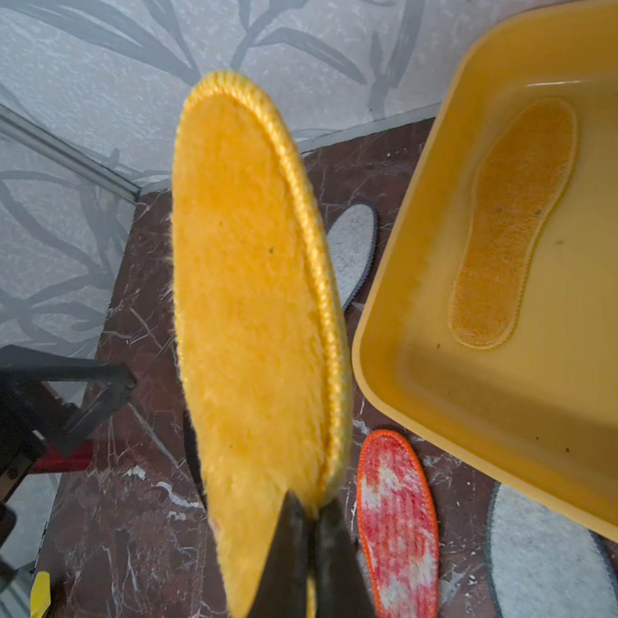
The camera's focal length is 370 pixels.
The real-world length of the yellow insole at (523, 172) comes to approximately 24.0 cm.
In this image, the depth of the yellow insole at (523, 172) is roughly 34.8 cm.
